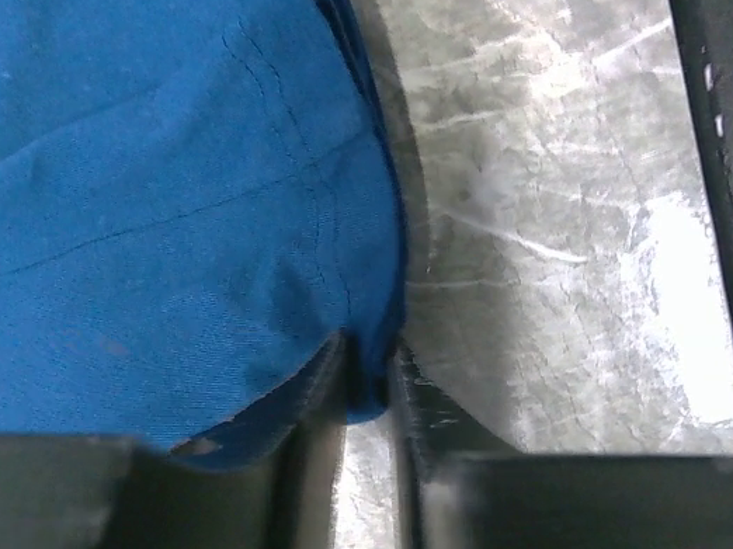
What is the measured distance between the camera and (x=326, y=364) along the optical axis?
0.119 metres

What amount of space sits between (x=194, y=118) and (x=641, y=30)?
0.115 meters

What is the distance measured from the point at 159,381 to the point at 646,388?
0.140 meters

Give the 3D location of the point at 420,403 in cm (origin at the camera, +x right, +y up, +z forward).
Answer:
(1.0, -2.3, 9.6)

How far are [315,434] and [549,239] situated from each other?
8.2 centimetres

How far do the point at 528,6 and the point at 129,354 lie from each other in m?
0.150

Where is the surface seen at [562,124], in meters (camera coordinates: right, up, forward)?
(0.048, 0.037, 0.133)

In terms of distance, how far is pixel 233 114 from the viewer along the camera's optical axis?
0.150 metres

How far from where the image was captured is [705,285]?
0.417 feet

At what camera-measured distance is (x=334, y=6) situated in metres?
0.141

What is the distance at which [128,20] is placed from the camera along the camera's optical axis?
0.158 metres

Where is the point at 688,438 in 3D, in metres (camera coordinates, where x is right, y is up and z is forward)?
(0.081, -0.041, 0.133)

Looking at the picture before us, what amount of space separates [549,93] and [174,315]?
121 millimetres

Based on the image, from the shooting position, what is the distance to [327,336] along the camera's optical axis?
154mm

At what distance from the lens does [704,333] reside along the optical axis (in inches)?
5.06

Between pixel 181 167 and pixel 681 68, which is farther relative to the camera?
pixel 181 167

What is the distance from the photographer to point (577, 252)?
135mm

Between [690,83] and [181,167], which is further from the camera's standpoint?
[181,167]

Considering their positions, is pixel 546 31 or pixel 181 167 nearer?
pixel 546 31

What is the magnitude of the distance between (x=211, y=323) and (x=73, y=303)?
4.9cm

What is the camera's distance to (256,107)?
0.148 metres
